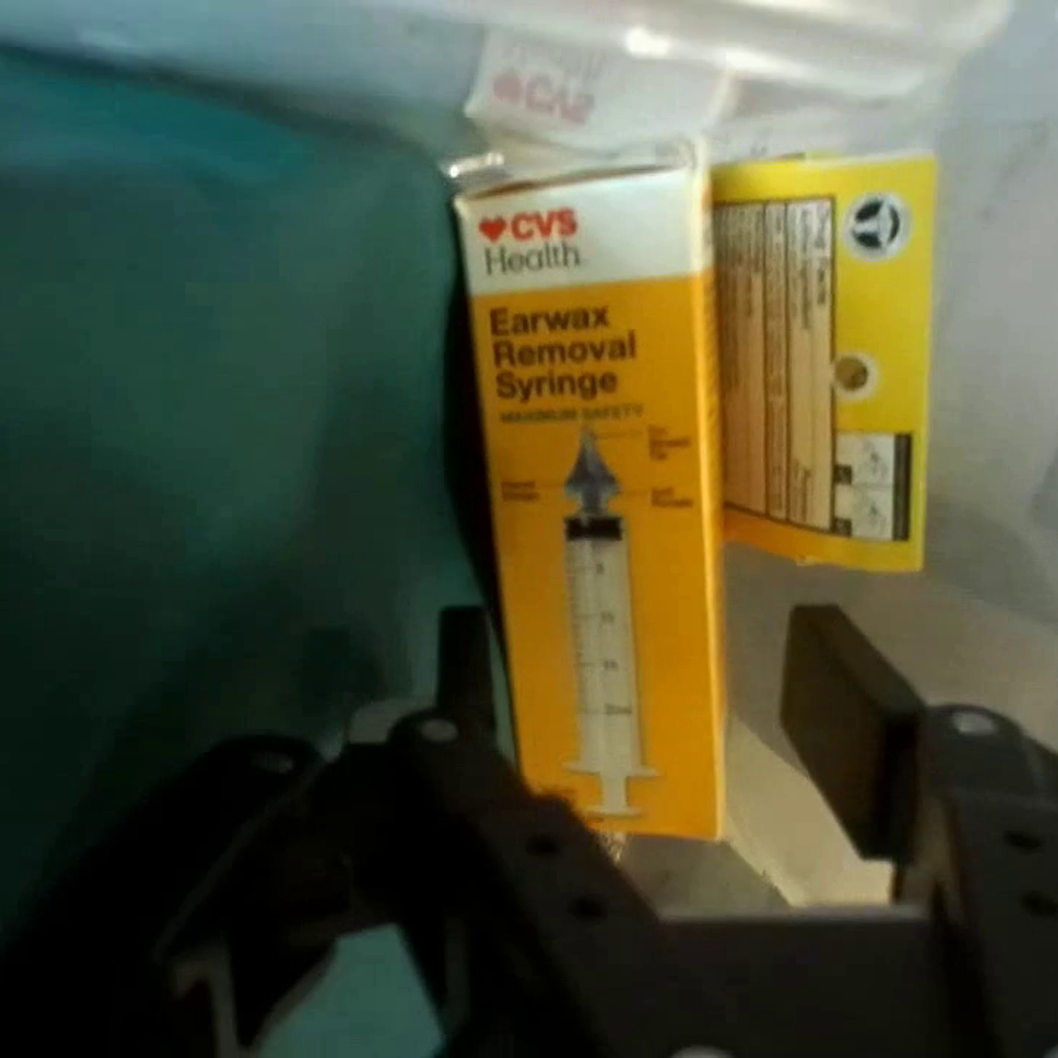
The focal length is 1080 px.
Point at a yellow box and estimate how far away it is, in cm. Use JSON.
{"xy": [584, 244], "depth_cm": 19.4}
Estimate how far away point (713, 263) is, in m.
0.213
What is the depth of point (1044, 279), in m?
0.349
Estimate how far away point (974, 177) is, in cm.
35.0
